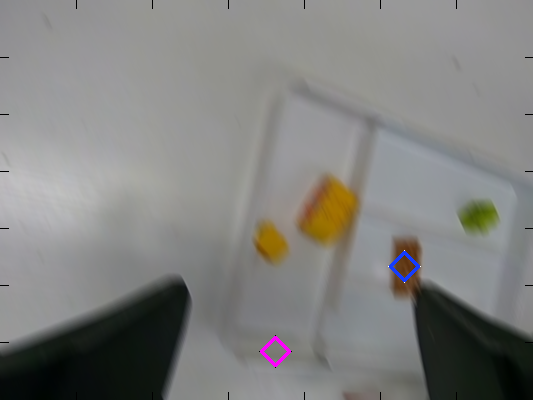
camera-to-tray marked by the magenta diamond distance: 42.8 cm
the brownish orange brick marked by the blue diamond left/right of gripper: right
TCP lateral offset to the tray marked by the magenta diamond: 3.4 cm to the left
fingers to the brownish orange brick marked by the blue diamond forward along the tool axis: 20.5 cm
